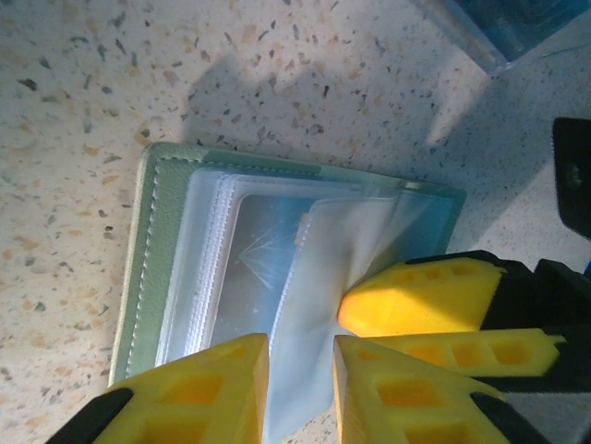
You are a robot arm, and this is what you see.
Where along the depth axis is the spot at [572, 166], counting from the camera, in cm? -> roughly 12.1 centimeters
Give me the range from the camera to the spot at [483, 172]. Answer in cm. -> roughly 19.9 centimeters
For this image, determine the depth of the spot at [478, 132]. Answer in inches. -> roughly 7.1 inches
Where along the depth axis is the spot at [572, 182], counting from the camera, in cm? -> roughly 12.3 centimeters
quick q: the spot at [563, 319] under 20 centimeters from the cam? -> yes
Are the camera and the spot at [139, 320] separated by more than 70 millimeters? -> yes
